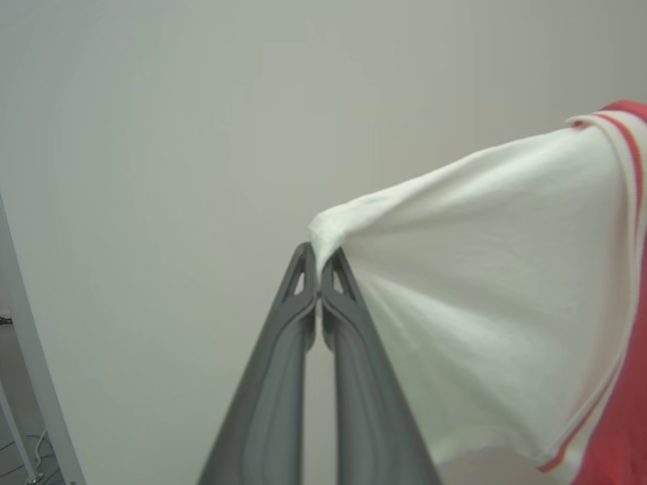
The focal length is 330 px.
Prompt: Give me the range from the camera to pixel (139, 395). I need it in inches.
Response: 16.5 in

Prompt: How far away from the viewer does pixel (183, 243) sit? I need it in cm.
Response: 30.8 cm

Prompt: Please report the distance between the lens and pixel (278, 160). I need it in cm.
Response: 30.5 cm

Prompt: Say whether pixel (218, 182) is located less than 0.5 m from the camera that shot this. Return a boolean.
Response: True

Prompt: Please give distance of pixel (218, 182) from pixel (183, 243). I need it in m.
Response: 0.072 m

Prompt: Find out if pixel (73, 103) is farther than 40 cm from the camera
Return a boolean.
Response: False

